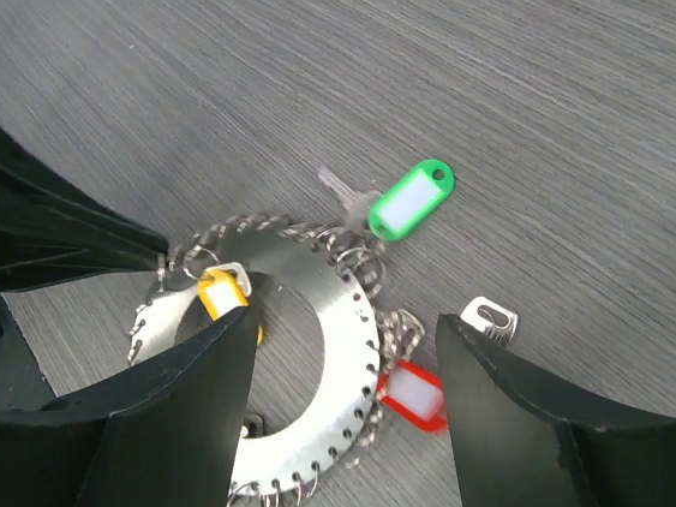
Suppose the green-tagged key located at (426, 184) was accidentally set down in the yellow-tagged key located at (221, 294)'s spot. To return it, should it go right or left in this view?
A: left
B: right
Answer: B: right
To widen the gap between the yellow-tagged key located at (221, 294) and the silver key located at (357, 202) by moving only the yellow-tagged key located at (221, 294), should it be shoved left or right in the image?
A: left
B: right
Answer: A: left
